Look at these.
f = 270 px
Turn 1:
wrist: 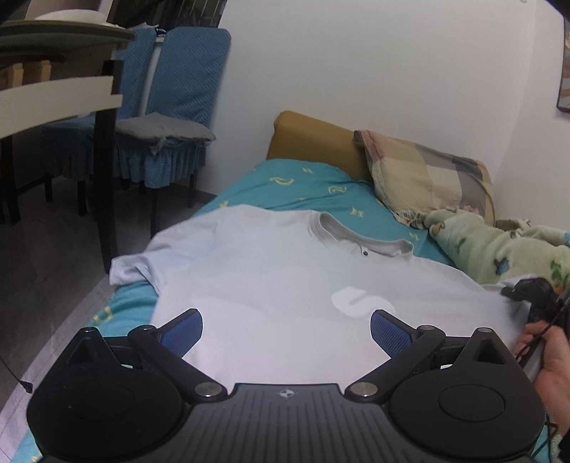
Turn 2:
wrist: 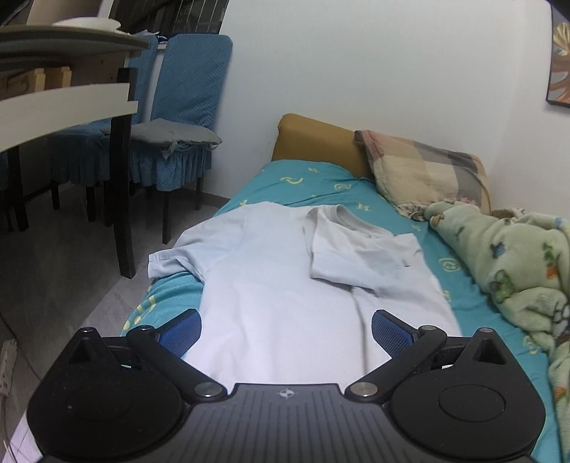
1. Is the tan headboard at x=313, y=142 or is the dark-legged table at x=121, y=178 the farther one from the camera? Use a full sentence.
Between the tan headboard at x=313, y=142 and the dark-legged table at x=121, y=178, the more distant from the lens is the tan headboard.
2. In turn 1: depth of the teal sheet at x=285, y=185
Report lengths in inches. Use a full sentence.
From the lens, the teal sheet at x=285, y=185 is about 27.7 inches away.
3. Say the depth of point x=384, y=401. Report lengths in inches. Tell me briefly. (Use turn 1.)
The camera is separated from point x=384, y=401 by 2.2 inches.
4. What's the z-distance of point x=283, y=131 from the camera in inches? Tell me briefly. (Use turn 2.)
Point x=283, y=131 has a depth from the camera of 41.0 inches.
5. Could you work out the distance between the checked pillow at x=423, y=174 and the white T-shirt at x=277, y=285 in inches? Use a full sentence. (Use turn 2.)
The distance of the checked pillow at x=423, y=174 from the white T-shirt at x=277, y=285 is about 32.5 inches.
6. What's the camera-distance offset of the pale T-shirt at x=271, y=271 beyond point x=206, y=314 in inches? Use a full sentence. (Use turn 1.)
From the viewpoint, the pale T-shirt at x=271, y=271 is farther than point x=206, y=314 by approximately 3.8 inches.
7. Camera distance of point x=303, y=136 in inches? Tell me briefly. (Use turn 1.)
The range from the camera to point x=303, y=136 is 38.6 inches.
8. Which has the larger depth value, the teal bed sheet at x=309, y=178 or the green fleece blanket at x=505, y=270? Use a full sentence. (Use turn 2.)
Of the teal bed sheet at x=309, y=178 and the green fleece blanket at x=505, y=270, the camera is farther from the teal bed sheet.
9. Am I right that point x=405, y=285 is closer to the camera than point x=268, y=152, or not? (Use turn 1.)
Yes.
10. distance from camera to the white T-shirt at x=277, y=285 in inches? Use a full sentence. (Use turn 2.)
The z-distance from the camera to the white T-shirt at x=277, y=285 is 14.3 inches.
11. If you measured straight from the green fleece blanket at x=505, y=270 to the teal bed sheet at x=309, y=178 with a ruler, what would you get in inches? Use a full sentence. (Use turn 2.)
The teal bed sheet at x=309, y=178 lies at a distance from the green fleece blanket at x=505, y=270 of about 25.1 inches.
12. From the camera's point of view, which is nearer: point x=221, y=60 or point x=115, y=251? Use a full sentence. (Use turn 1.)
Of point x=221, y=60 and point x=115, y=251, the lower depth value goes to point x=115, y=251.
